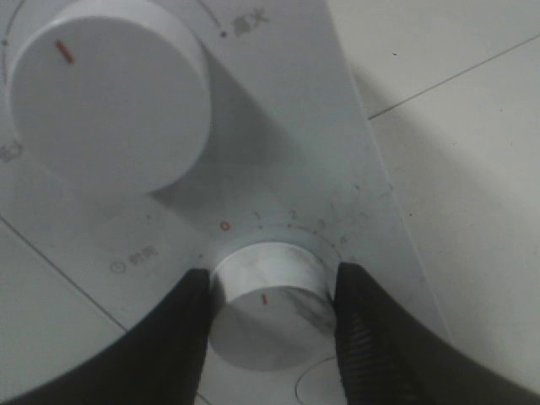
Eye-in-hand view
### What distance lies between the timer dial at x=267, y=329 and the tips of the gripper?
0.4 in

